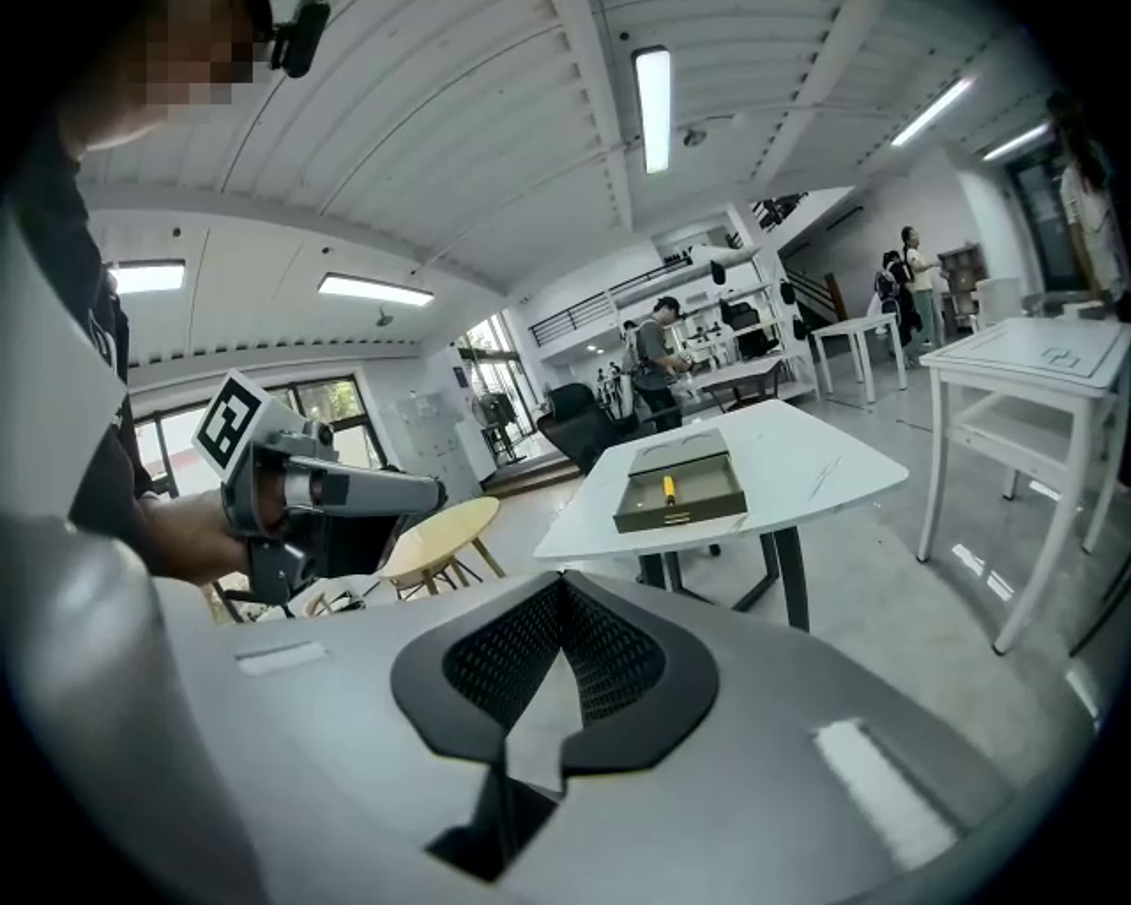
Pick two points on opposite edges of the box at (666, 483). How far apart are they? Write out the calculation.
Actual size ≈ 24.5 cm
Endpoints: (625, 492), (732, 471)
Size in pixels = √((732 − 625)² + (492 − 471)²) = 109 px
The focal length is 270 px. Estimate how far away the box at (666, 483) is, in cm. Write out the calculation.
Depth = focal length × actual size ÷ size in pixels = 270 × 24.5 ÷ 109 = 60.7 cm
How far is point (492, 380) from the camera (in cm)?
543.9
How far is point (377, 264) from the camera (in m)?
1.901
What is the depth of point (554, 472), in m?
3.582
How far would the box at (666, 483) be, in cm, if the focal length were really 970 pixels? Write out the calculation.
Depth = focal length × actual size ÷ size in pixels = 970 × 24.5 ÷ 109 = 218.0 cm
